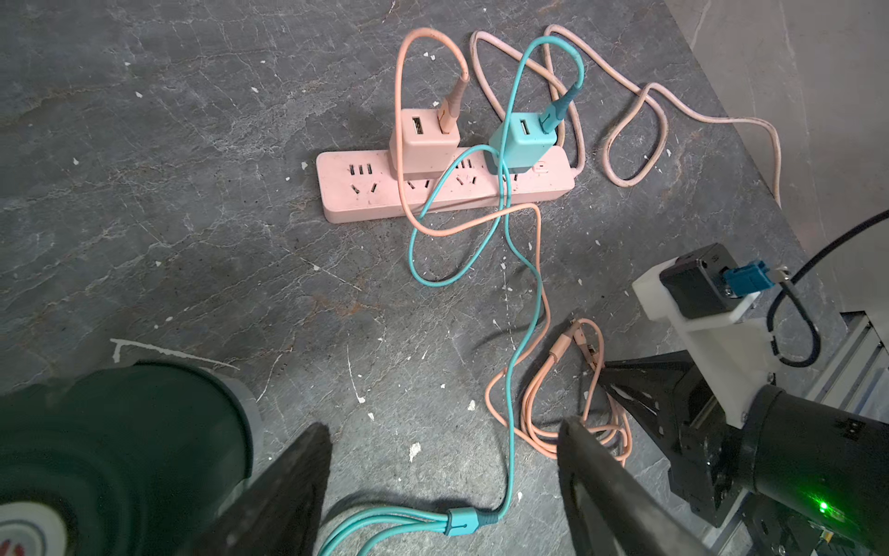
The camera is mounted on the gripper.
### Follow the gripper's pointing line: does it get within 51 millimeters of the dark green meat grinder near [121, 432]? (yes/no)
no

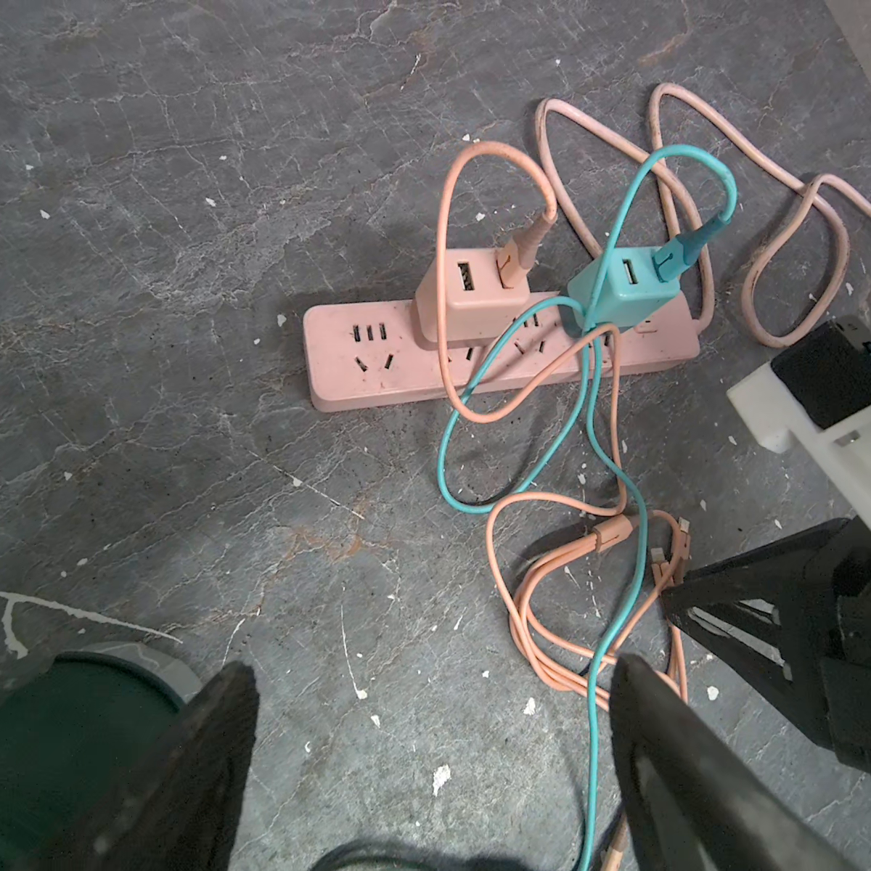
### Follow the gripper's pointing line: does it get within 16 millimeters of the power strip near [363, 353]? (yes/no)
no

